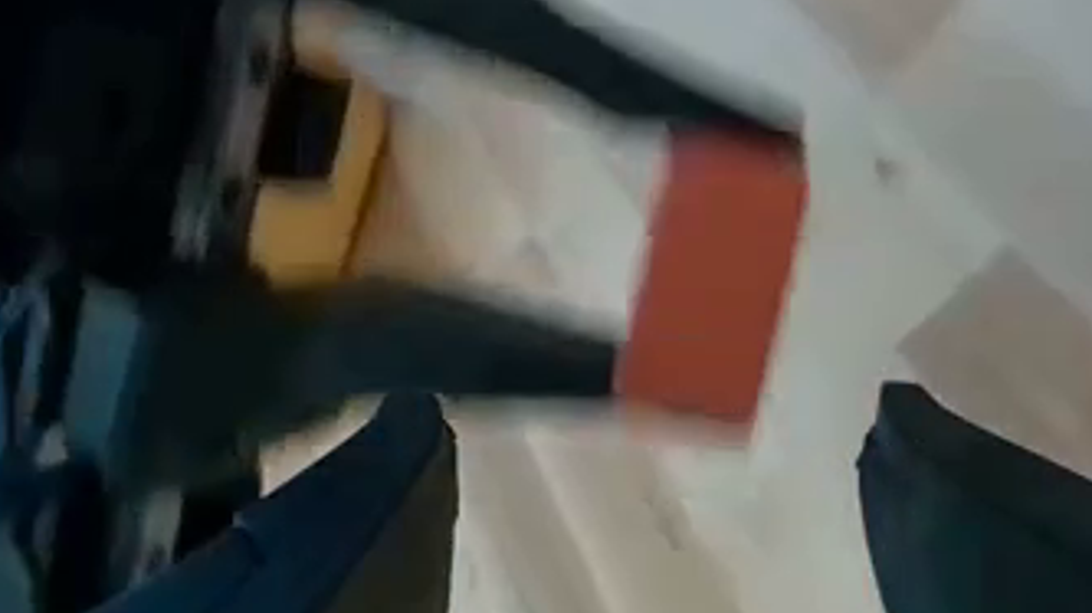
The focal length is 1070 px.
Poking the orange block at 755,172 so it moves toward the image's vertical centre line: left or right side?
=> right
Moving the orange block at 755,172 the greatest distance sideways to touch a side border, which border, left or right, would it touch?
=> left
